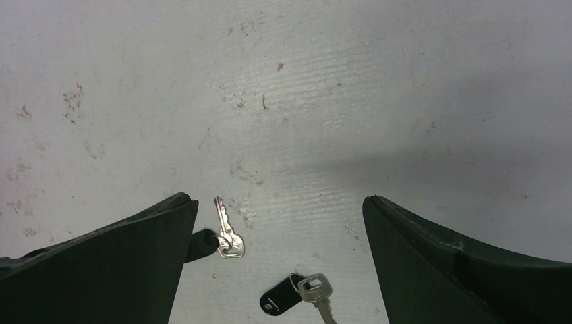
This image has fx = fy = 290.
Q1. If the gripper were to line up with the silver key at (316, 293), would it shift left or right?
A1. right

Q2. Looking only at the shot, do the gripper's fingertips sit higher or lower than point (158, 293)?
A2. higher

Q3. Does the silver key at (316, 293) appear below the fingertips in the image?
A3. yes

